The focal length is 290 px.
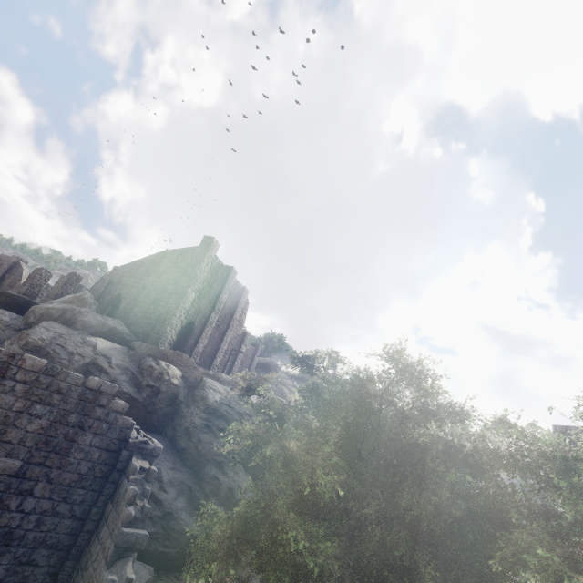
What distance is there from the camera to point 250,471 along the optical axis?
1789cm

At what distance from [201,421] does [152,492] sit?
4.12m

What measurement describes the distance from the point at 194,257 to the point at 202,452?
1797 centimetres

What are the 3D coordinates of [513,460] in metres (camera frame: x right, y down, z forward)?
(4.43, 3.38, 5.83)

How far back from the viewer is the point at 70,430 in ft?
33.3

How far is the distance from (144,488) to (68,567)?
10.4 feet

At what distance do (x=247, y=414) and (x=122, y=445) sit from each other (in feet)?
29.5

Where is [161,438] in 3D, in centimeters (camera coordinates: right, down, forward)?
(-783, 888, 1759)

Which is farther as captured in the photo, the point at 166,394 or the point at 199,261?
the point at 199,261

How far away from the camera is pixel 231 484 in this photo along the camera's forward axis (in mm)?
15789

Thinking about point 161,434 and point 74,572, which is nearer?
point 74,572

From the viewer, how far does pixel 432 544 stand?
20.8 feet

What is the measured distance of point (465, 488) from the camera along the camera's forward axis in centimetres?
589

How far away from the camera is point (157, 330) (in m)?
25.2

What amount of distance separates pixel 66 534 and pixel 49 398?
4.45m

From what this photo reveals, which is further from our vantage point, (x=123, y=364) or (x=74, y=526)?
(x=123, y=364)

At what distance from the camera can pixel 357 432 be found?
30.1 feet

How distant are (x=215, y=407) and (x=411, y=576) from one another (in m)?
13.9

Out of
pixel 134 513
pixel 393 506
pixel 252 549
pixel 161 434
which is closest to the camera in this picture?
pixel 252 549

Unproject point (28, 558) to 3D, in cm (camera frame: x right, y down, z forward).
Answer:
(-809, 823, 897)

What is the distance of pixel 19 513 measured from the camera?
902cm

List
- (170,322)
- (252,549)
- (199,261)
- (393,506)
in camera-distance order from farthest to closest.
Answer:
(199,261), (170,322), (393,506), (252,549)

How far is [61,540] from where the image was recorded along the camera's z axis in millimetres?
9508
